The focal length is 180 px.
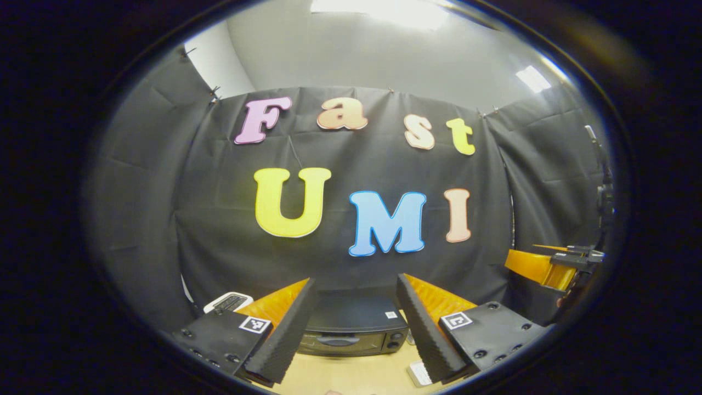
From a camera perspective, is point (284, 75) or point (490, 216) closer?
point (490, 216)

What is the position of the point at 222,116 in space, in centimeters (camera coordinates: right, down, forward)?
(-76.7, -57.3, 69.6)

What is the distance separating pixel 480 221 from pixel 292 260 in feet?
3.451

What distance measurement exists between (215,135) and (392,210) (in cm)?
106.7

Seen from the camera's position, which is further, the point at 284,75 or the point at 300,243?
the point at 284,75

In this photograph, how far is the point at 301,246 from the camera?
70.5 centimetres

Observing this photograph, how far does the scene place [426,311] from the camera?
0.256 ft

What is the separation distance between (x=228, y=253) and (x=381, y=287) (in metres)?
0.743

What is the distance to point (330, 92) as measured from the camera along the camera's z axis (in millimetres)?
815

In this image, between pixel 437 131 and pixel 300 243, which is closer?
pixel 300 243

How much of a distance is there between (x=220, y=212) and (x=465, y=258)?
4.297 ft

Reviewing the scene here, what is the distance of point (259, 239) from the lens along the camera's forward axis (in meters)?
0.678

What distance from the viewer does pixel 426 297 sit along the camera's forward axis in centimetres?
9.8

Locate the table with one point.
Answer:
(351, 376)

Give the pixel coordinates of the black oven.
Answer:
(351, 329)

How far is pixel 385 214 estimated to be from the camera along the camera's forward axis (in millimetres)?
776

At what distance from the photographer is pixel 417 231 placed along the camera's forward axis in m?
0.786

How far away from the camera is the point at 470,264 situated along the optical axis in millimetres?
793

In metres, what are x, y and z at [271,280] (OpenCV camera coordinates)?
(-0.366, 0.401, 0.660)
